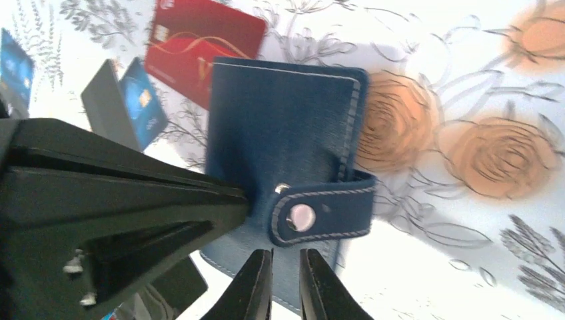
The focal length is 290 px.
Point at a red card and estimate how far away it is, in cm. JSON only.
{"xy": [202, 30], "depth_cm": 15.5}
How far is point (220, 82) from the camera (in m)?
0.130
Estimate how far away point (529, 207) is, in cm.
9.1
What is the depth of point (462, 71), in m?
0.096
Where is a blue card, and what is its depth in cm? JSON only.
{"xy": [148, 117], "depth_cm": 19.0}
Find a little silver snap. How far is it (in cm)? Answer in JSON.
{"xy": [300, 218], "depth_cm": 9.7}
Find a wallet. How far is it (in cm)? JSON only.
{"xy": [287, 108], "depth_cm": 11.2}
